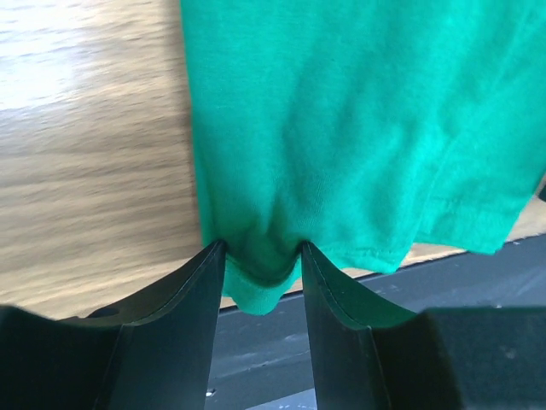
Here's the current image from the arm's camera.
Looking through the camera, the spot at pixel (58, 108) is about 10.1 centimetres away.
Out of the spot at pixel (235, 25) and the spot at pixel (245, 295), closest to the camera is the spot at pixel (235, 25).
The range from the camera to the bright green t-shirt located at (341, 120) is 13.2 centimetres.
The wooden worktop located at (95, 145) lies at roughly 11.1 centimetres from the camera.
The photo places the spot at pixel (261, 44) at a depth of 10.8 centimetres.
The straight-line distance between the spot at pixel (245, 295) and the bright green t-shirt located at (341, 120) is 9.5 centimetres.
